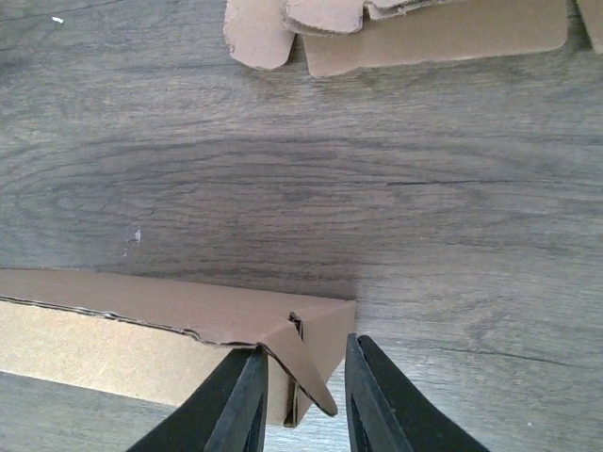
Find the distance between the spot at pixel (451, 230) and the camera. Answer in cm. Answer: The spot at pixel (451, 230) has a depth from the camera of 23.0 cm.
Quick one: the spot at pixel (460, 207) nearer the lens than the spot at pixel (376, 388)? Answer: No.
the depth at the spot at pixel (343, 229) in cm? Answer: In camera coordinates, the spot at pixel (343, 229) has a depth of 24.6 cm.
